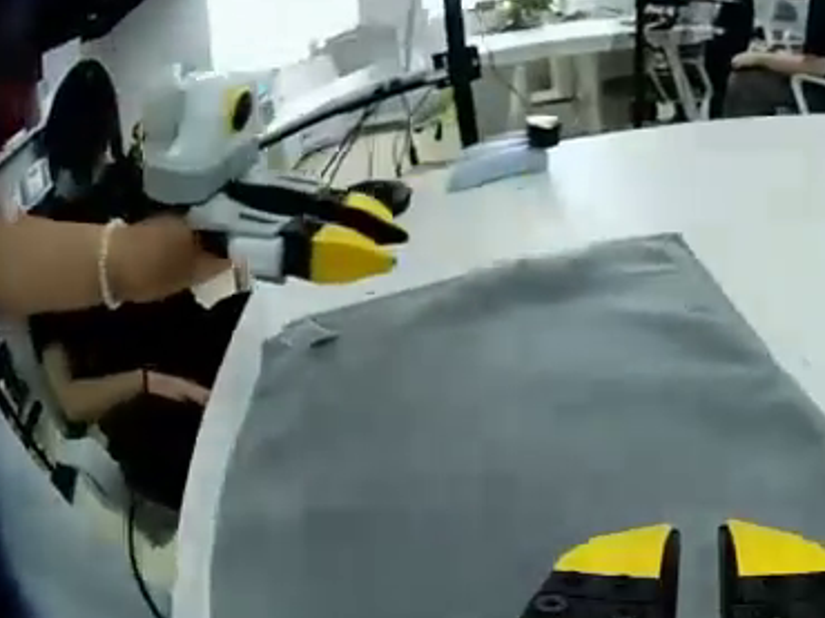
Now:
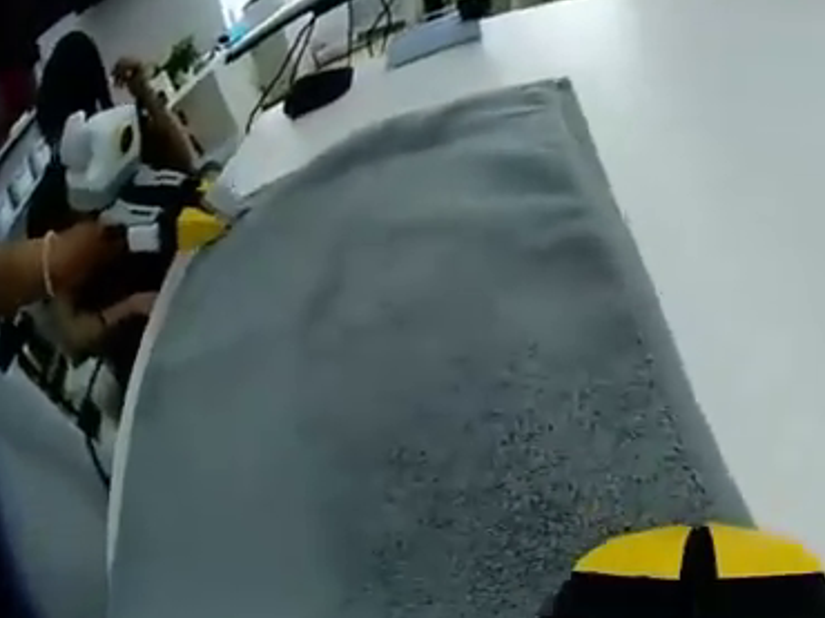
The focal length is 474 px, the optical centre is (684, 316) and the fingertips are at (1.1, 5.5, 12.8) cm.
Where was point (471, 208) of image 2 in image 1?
[645, 374]
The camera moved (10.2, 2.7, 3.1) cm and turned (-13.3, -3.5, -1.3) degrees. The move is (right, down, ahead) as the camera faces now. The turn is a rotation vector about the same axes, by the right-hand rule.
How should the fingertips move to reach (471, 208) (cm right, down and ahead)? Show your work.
In image 1: (645, 374)
Lens distortion: too large to triangulate
Estimated depth ≈ 22.2 cm
Right of the camera ≈ -11.0 cm
Down from the camera ≈ -5.6 cm
From the fingertips = (right, down, depth) - fingertips = (-11.0, -5.6, 22.2) - (1.1, 5.5, 12.8) = (-12.1, -11.1, 9.4) cm
Would the fingertips close on that exact spot? no
